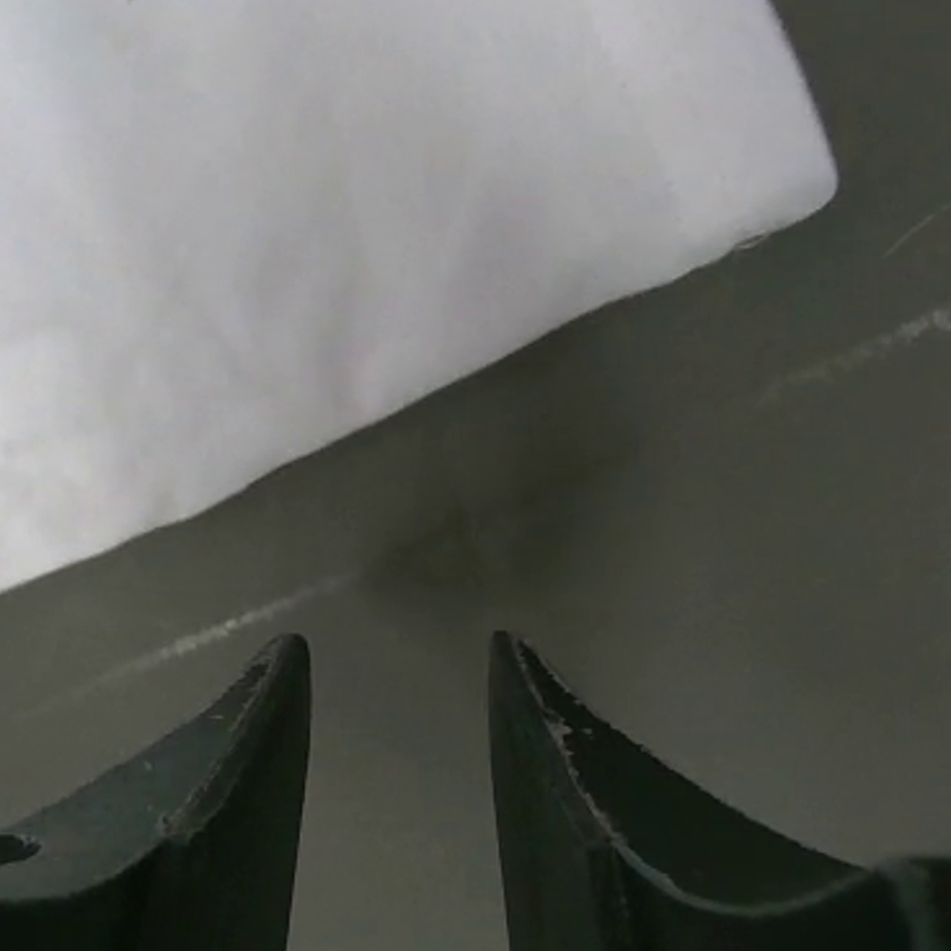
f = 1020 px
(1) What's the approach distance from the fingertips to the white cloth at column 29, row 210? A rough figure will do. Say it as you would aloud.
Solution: Six centimetres.
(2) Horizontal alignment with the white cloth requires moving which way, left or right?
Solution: Left.
